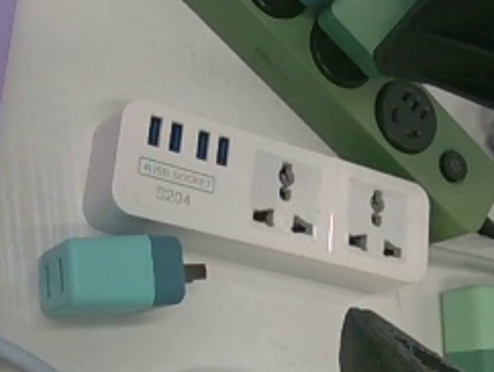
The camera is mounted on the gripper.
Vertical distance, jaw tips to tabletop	169 millimetres
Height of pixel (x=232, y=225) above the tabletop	30 millimetres
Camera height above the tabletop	305 millimetres
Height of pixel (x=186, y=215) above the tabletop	30 millimetres
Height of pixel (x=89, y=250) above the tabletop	39 millimetres
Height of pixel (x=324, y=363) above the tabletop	0 millimetres
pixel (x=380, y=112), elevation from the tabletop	30 millimetres
